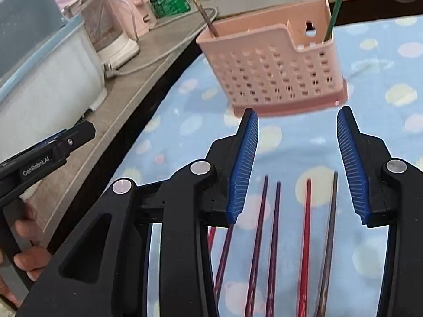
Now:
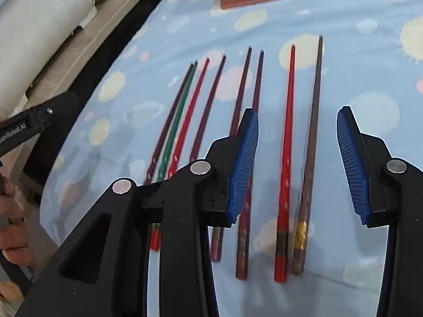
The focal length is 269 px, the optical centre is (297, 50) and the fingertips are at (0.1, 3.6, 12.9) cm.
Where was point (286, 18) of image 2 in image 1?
[301, 146]
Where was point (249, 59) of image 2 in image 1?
[266, 188]
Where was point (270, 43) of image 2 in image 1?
[286, 173]
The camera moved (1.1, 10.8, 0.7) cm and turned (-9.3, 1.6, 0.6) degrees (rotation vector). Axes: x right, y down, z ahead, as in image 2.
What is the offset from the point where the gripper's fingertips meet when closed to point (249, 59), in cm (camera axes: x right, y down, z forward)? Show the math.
In image 1: (266, 188)
Lens distortion: too large to triangulate
Depth by eye ≈ 31.1 cm
Right of the camera ≈ -5.7 cm
Down from the camera ≈ 1.0 cm
From the fingertips = (right, down, depth) − fingertips = (-5.7, 1.0, 31.1) − (0.1, 3.6, 12.9) = (-5.8, -2.6, 18.2) cm
Between the fingers? no
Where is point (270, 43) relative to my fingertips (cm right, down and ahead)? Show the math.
In image 1: (286, 173)
Lens distortion: too large to triangulate
Depth by eye ≈ 32.2 cm
Right of the camera = (x − centre x) × depth ÷ focal length = (270 − 297) × 32.2 ÷ 269 = -3.2 cm
Down from the camera = (y − centre y) × depth ÷ focal length = (43 − 50) × 32.2 ÷ 269 = -0.8 cm
From the fingertips = (right, down, depth) − fingertips = (-3.2, -0.8, 32.2) − (0.1, 3.6, 12.9) = (-3.3, -4.4, 19.3) cm
Between the fingers? no
